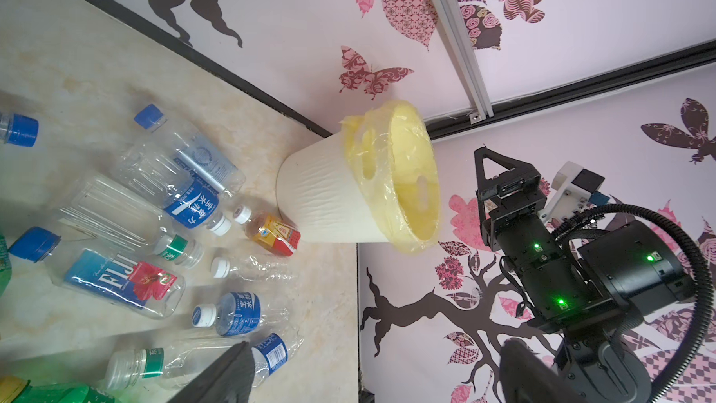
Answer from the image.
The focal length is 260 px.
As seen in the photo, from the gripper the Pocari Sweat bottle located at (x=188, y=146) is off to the left.
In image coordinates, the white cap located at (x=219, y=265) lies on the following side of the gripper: left.
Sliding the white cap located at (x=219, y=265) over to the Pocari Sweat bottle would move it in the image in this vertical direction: up.
